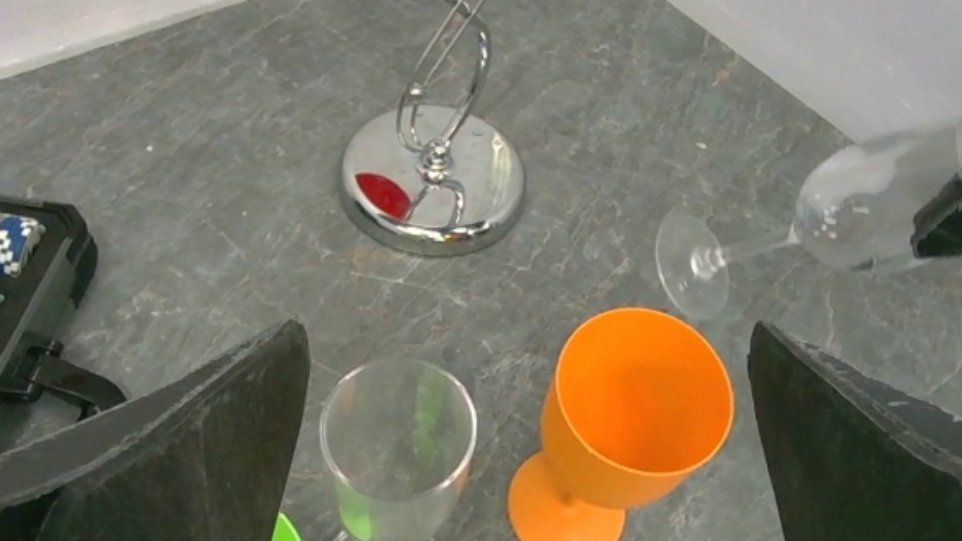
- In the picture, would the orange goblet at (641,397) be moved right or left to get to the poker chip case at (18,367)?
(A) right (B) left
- B
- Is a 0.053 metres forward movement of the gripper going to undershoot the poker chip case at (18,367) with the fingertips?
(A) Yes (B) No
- A
